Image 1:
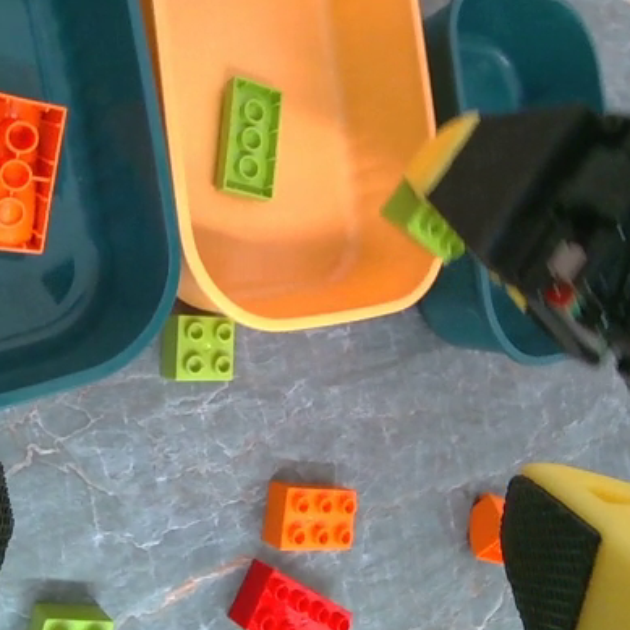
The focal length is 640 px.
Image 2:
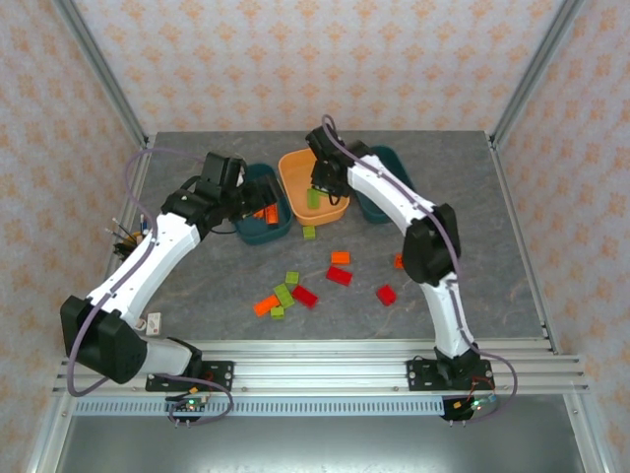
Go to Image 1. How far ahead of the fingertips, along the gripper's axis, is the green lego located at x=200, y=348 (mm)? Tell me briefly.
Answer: Approximately 195mm.
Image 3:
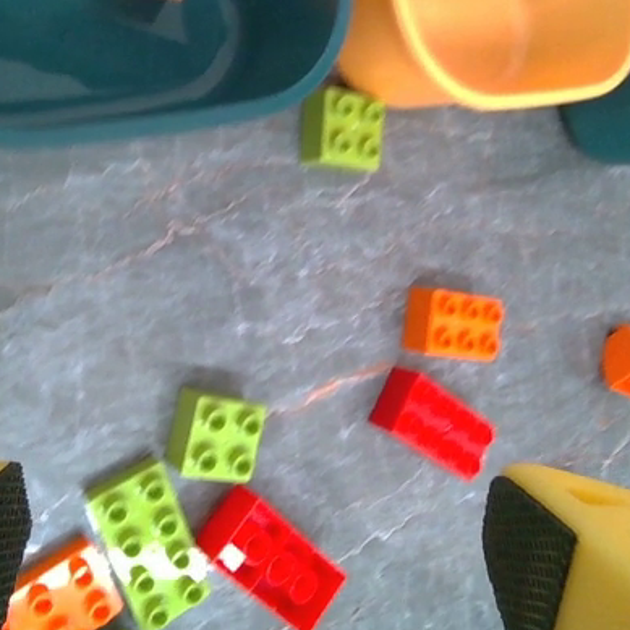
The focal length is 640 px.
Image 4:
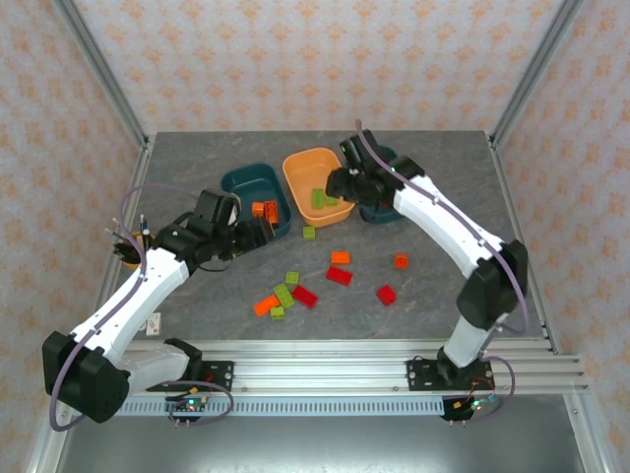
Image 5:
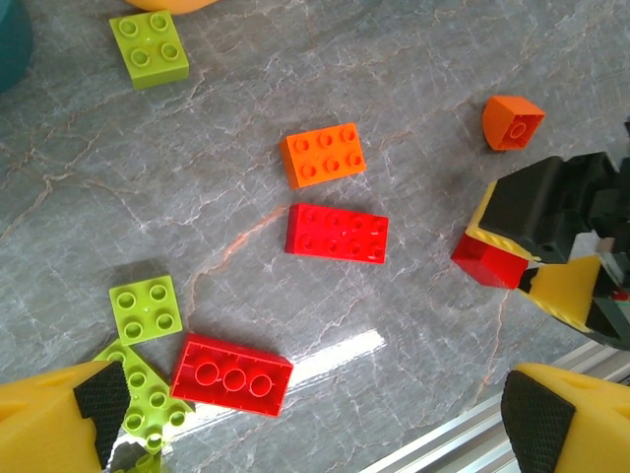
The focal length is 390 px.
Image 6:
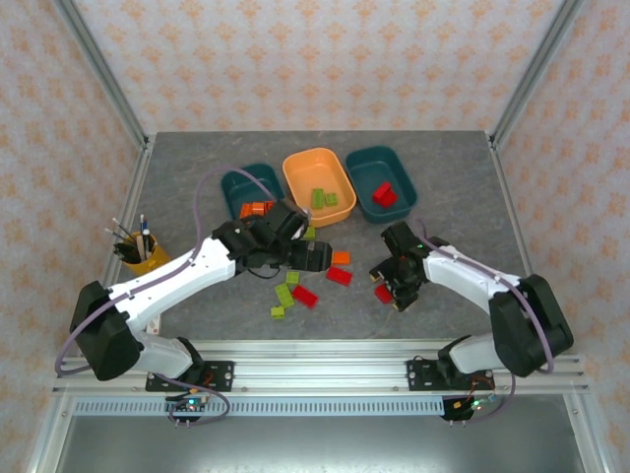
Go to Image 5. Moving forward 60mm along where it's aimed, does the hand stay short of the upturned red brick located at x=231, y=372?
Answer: yes
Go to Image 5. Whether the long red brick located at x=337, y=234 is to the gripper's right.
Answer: yes
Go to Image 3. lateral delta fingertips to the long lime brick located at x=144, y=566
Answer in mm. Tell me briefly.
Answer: About 43mm to the left, I think.
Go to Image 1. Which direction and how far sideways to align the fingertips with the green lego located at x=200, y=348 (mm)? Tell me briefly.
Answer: About 28mm to the left, I think.
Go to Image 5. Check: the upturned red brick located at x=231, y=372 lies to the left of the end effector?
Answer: yes
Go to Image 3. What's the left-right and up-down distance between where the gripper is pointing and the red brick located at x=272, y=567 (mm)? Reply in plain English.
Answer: 8mm to the right and 162mm down to line up with the red brick located at x=272, y=567.
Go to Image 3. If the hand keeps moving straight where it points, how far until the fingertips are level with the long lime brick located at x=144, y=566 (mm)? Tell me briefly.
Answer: 102mm along the approach axis.
